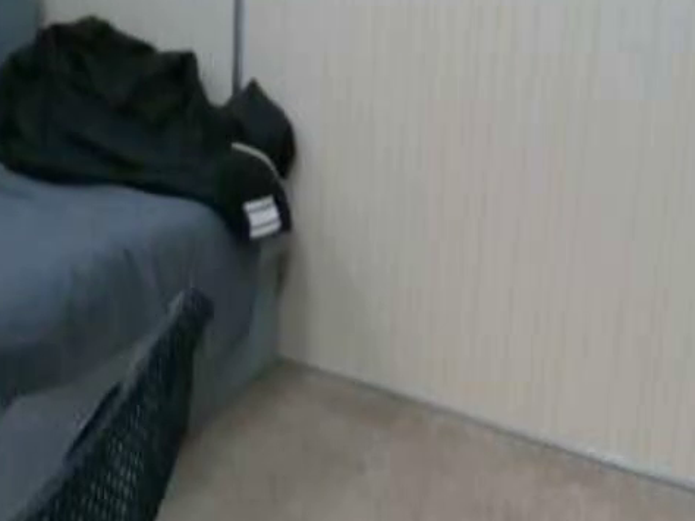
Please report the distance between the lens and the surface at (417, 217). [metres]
The depth is 1.287 m.
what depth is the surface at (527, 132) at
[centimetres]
The depth is 117.6 cm.
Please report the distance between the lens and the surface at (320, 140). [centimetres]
About 135.3 cm.
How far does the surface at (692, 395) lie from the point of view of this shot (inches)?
Roughly 42.9 in.
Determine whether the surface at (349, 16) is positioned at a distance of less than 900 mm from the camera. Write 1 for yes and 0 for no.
0
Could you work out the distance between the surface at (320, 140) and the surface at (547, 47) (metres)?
Best guess: 0.431 m.
